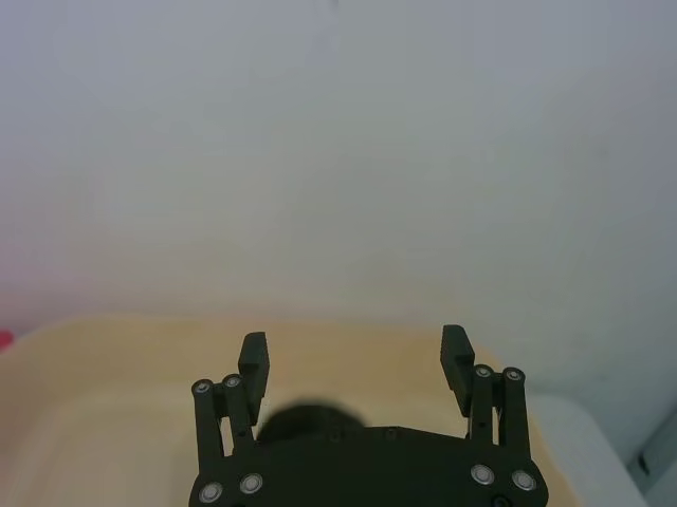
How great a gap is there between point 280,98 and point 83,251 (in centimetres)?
21.3

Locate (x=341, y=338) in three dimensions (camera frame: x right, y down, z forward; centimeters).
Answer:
(0.1, 6.8, 33.4)

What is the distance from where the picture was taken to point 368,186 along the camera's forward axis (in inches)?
12.56

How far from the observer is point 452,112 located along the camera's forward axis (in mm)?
286

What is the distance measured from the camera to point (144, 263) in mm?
353

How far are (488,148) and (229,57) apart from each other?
0.618 feet

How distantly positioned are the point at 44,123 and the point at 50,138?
1.1cm

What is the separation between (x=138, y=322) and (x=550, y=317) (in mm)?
353

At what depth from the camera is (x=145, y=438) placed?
1.002 ft

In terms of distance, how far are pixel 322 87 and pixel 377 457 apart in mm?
241

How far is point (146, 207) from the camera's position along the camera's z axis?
0.33 metres

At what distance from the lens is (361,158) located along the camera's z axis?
307 mm

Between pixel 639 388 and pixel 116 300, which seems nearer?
pixel 116 300

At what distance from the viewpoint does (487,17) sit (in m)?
0.25

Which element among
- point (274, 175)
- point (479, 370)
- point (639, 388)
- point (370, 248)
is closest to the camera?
point (479, 370)

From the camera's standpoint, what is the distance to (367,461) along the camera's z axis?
106mm

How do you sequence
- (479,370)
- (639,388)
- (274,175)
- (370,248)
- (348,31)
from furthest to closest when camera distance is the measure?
1. (639,388)
2. (370,248)
3. (274,175)
4. (348,31)
5. (479,370)

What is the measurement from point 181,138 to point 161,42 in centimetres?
6.3

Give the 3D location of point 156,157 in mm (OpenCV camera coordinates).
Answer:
(-136, -71, 305)

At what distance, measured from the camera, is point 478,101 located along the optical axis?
0.28 metres

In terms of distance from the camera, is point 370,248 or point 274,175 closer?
point 274,175

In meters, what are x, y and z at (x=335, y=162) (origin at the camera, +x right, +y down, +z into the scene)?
(-0.003, -0.068, 0.309)

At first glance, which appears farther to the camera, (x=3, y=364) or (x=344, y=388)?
(x=344, y=388)
